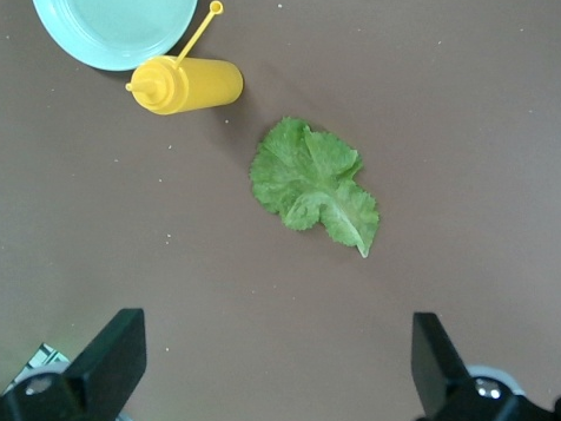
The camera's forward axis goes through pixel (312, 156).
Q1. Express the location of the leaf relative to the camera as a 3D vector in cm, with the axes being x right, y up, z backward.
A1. 0.5, -3.0, -49.3

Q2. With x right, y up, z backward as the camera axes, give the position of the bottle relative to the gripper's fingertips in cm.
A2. -8.9, 11.8, -20.2

